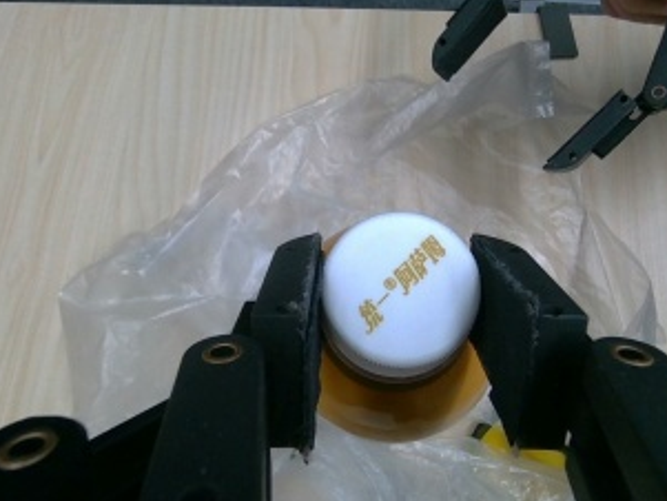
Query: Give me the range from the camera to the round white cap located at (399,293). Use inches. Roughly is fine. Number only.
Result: 4
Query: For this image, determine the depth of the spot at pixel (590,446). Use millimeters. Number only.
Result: 69
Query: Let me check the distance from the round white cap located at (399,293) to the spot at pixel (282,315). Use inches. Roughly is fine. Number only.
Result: 1
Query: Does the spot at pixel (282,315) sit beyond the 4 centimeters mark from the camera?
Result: yes
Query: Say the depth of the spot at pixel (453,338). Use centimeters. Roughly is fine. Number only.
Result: 9
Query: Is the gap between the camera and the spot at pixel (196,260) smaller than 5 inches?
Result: no
